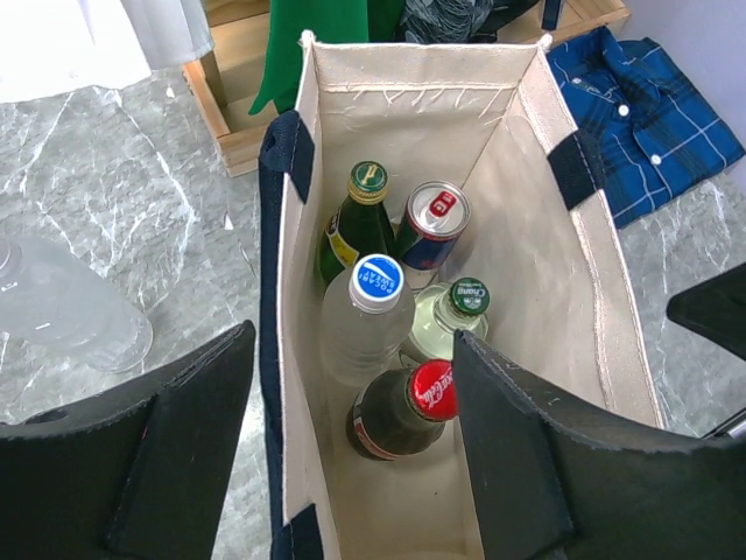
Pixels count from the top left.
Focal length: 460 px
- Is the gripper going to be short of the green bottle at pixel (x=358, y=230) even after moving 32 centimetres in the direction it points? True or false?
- false
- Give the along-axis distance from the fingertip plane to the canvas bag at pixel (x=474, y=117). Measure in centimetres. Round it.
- Roughly 20 centimetres ahead of the tips.
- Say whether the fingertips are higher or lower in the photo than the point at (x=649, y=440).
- The fingertips are higher in the photo.
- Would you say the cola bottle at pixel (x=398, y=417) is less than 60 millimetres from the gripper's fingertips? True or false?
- false
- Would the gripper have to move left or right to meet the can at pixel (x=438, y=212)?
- I'm going with right.
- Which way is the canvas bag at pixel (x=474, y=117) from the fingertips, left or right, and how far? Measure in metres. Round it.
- Best guess: 0.07 metres to the right.
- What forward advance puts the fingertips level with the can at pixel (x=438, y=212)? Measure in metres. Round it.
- Around 0.20 metres to go.
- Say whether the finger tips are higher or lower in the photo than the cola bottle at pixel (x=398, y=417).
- In the photo, the finger tips appear higher than the cola bottle at pixel (x=398, y=417).
